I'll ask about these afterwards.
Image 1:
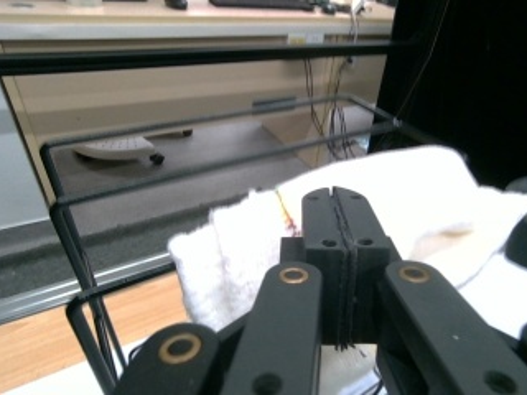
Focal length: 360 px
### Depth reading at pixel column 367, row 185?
Roughly 12.9 centimetres.

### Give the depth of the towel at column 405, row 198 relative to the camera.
Roughly 13.0 centimetres.

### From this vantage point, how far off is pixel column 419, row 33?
Roughly 127.9 centimetres.

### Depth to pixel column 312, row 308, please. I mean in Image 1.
Roughly 6.0 centimetres.

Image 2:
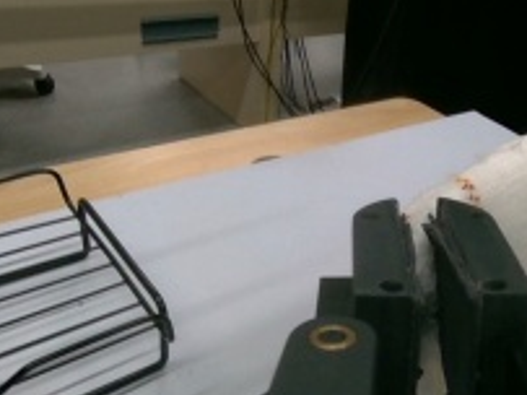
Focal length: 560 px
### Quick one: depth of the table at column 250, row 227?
Roughly 41.1 centimetres.

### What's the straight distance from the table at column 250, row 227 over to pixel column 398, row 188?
Roughly 14.0 centimetres.

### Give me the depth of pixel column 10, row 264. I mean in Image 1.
Roughly 123.3 centimetres.

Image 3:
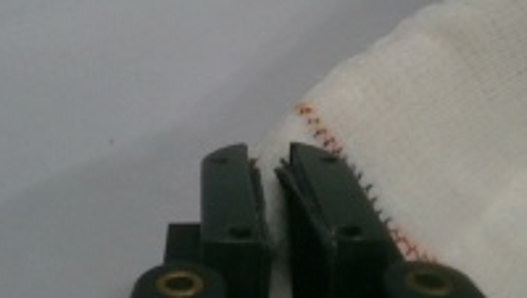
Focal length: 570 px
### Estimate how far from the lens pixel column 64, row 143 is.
Roughly 12.4 centimetres.

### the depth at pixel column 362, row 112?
Roughly 10.9 centimetres.

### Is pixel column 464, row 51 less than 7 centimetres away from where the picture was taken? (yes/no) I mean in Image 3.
No.

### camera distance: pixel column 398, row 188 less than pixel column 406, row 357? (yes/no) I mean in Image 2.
No.

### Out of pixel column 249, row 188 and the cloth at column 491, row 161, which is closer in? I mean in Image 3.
Pixel column 249, row 188.

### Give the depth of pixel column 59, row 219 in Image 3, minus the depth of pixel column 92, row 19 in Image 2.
-130.3 centimetres.

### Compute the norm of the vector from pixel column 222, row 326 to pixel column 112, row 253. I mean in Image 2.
Roughly 9.8 centimetres.

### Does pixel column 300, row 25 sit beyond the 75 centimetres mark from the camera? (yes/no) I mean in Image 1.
Yes.

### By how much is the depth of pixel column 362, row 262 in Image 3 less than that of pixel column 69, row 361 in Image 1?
30.2 centimetres.

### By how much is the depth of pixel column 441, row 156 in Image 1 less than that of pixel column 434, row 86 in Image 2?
143.9 centimetres.

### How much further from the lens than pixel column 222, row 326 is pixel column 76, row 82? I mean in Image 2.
Roughly 179.5 centimetres.

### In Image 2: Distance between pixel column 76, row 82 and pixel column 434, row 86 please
Roughly 126.3 centimetres.

